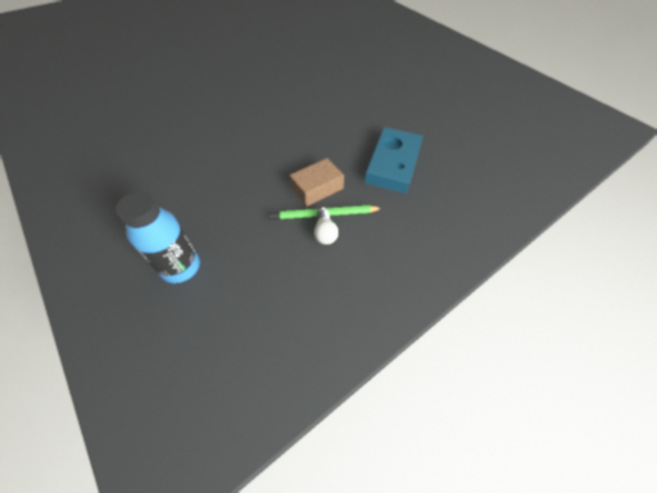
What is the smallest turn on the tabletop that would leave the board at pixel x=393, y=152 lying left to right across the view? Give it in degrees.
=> 71
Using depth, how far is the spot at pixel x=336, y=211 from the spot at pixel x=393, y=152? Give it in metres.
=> 0.12
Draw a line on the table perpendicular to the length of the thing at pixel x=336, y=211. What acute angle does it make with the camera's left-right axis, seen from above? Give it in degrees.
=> 82
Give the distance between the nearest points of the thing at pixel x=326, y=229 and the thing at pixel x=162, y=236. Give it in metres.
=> 0.13
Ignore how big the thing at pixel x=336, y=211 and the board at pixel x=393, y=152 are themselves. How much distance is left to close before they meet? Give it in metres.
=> 0.04
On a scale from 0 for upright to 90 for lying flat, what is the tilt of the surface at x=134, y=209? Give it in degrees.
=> 89
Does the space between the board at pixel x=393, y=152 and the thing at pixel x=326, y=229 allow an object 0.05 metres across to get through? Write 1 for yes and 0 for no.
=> 1
